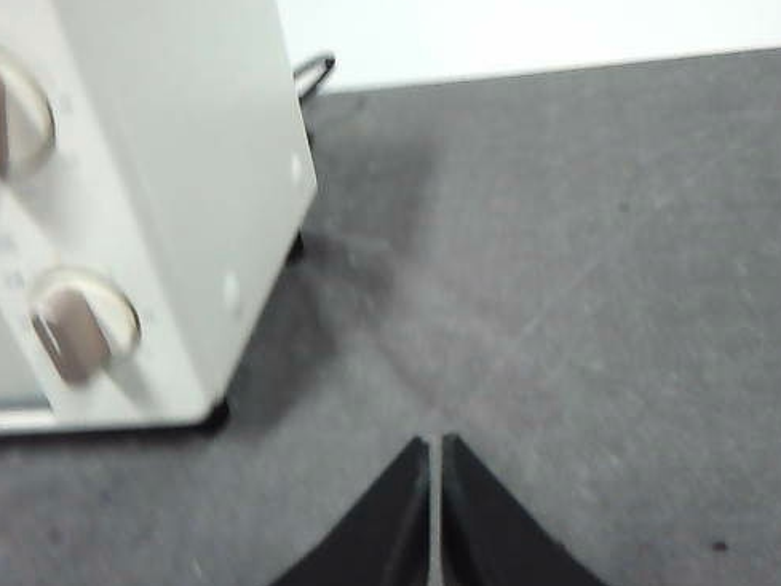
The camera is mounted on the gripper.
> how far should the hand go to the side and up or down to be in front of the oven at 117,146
Left: 9.9 centimetres, then up: 3.1 centimetres
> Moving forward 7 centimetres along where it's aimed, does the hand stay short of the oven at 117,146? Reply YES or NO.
YES
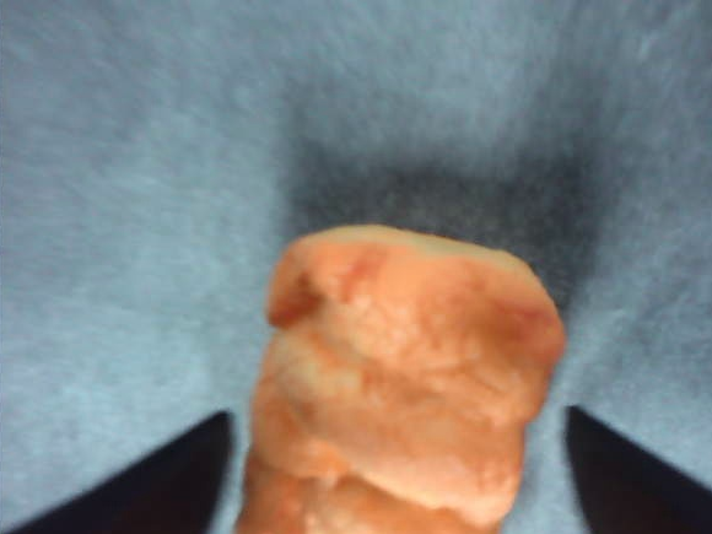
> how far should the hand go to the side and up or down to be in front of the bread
Left: 0.1 centimetres, then up: 2.3 centimetres
